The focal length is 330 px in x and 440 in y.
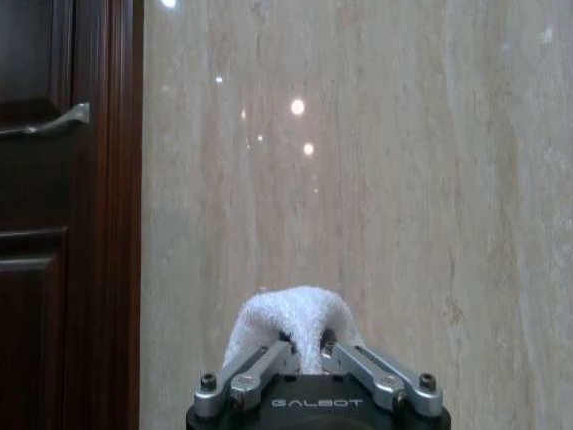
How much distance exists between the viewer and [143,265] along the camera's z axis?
382mm

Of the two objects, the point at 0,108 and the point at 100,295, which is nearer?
the point at 100,295

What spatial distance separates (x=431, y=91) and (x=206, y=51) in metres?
0.266

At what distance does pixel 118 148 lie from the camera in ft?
1.279

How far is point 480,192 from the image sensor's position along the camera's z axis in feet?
1.101

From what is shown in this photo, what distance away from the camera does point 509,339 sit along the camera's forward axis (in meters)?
0.314

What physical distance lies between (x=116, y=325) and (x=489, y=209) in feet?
1.353

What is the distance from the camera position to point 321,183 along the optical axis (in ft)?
1.188

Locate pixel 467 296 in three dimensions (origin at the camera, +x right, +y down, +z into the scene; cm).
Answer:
(18.4, 6.2, 32.5)

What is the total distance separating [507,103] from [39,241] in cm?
66.0

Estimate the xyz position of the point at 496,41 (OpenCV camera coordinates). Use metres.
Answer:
(0.228, -0.141, 0.353)

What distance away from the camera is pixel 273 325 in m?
0.189

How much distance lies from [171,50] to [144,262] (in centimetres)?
20.0

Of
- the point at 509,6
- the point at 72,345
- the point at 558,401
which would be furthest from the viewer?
the point at 72,345

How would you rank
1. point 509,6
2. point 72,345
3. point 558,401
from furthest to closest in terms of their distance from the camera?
point 72,345, point 509,6, point 558,401

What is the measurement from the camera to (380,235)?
34.5 cm

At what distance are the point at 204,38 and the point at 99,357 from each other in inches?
12.08

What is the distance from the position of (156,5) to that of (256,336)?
37.4 centimetres

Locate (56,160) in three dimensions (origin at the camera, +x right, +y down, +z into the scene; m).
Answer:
(-0.370, -0.066, 0.529)

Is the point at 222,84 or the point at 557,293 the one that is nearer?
the point at 557,293

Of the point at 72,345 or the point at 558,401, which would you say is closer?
the point at 558,401

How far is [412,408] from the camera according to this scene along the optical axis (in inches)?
4.80

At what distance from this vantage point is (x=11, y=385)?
0.498m
